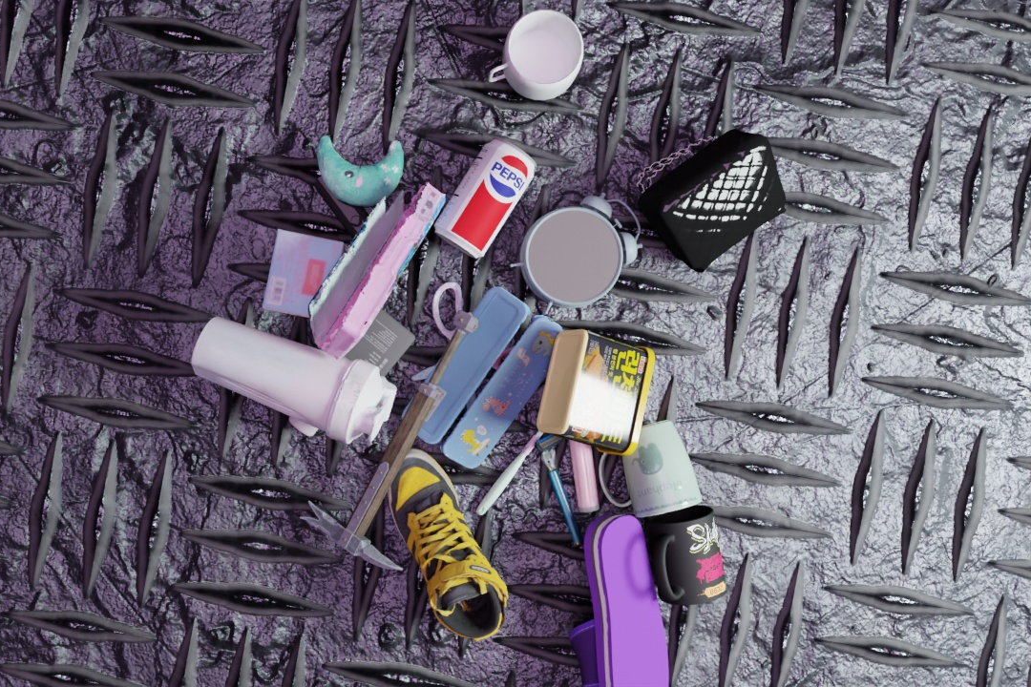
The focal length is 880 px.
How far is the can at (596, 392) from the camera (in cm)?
102.8
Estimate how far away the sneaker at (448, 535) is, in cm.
102.7
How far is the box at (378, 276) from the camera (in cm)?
98.0
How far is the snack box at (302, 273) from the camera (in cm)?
102.8
